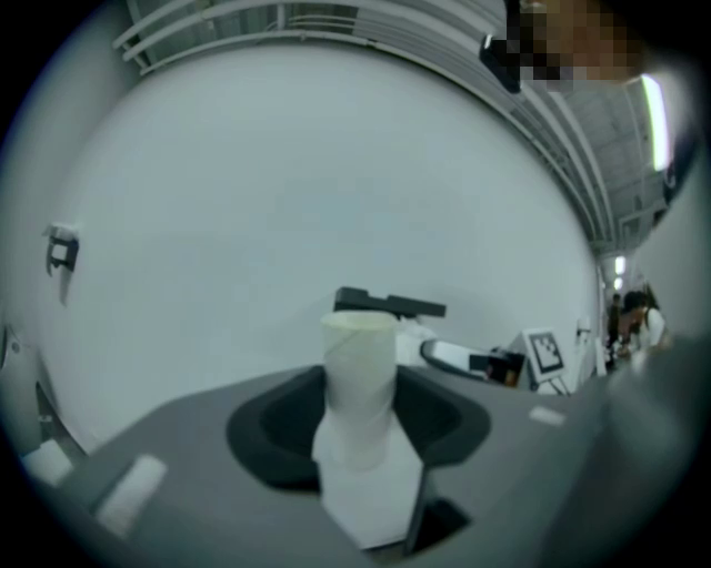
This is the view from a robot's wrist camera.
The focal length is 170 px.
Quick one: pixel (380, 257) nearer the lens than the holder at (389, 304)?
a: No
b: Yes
a: No
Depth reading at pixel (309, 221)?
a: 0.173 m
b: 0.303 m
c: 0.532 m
b: 0.303 m
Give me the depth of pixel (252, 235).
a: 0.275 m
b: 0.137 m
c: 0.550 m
a: 0.275 m
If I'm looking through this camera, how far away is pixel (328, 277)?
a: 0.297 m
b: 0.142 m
a: 0.297 m
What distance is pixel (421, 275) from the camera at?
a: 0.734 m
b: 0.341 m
b: 0.341 m
